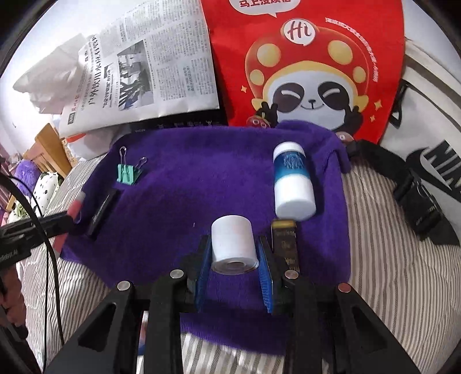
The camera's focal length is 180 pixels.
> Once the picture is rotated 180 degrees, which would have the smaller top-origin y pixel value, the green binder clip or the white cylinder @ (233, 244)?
The white cylinder
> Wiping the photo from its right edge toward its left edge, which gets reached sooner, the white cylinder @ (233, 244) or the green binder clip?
The white cylinder
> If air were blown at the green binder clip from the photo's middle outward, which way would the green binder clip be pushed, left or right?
Left
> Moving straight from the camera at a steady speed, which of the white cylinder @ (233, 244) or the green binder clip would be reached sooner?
The white cylinder
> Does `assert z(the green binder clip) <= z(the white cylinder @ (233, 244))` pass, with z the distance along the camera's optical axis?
No
